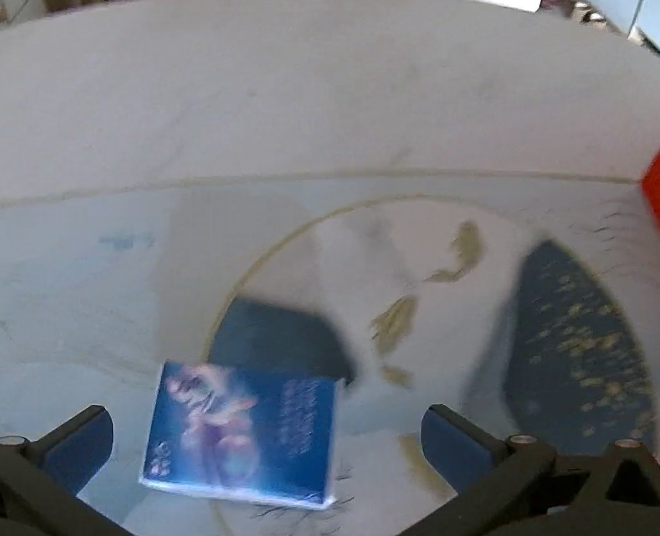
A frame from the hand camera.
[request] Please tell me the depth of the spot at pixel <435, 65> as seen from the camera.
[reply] 38.1 centimetres from the camera.
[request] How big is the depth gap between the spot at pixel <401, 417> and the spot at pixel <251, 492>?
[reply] About 4.7 centimetres.
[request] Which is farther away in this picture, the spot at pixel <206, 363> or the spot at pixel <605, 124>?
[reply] That's the spot at pixel <605, 124>.
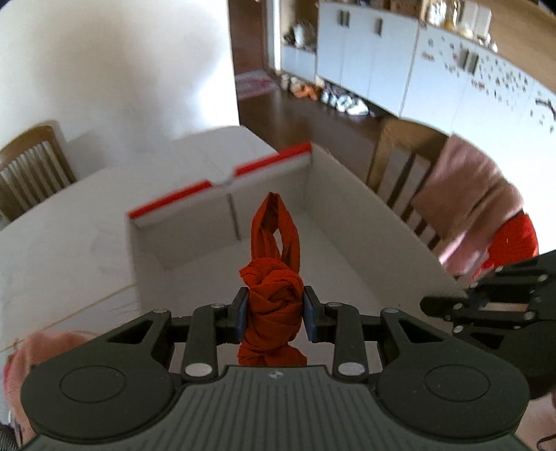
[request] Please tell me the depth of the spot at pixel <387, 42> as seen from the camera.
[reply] 133.8 centimetres from the camera.
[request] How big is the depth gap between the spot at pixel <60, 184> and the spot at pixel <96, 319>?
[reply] About 58.7 centimetres.
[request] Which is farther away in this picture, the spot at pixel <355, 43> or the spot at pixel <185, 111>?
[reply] That's the spot at pixel <355, 43>.
